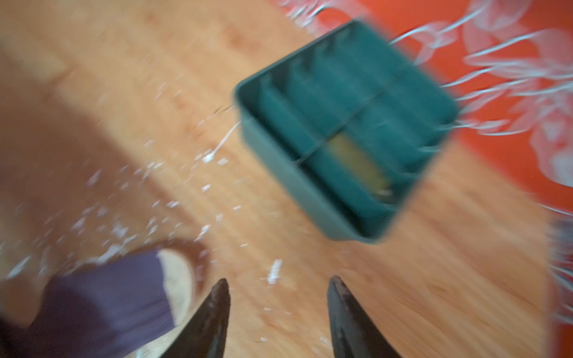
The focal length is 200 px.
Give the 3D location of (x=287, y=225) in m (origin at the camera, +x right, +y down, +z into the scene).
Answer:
(0.011, 0.069, 0.282)

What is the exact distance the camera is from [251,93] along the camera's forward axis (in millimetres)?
269

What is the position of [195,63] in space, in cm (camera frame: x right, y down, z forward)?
(-15.1, -18.3, 35.9)

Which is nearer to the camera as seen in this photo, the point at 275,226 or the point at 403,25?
the point at 275,226

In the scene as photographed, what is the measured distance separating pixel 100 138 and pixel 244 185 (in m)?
0.21

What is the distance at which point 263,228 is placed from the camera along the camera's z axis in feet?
0.90

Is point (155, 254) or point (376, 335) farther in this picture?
point (155, 254)

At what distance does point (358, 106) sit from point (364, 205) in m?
0.15

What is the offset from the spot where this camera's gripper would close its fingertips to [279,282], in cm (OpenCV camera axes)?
(0.0, 7.9, 15.8)

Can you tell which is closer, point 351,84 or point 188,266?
point 188,266

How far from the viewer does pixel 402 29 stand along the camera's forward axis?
37.8 centimetres

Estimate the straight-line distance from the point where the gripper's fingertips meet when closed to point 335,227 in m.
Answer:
0.16

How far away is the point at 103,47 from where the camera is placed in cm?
33.6

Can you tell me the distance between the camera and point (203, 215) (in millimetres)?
265

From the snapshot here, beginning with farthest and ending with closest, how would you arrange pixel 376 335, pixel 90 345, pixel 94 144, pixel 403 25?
pixel 403 25
pixel 94 144
pixel 90 345
pixel 376 335

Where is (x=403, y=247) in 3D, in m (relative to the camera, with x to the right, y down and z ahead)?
(0.187, 0.106, 0.302)

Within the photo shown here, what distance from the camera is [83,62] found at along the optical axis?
31.8 cm

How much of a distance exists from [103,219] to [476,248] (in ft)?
1.78

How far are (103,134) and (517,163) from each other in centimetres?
73.0

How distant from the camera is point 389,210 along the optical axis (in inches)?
9.29

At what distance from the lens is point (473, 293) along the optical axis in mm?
296

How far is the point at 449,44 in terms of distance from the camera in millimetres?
350

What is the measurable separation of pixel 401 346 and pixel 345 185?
7.91 inches

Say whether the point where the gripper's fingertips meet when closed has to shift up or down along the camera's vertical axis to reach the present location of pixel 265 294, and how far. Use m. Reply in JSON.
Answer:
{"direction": "down", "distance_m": 0.089}

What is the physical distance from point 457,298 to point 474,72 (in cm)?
35.3

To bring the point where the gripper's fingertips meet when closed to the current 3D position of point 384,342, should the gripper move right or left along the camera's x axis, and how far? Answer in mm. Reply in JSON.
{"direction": "right", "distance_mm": 32}

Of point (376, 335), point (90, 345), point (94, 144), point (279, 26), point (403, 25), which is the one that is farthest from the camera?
point (279, 26)
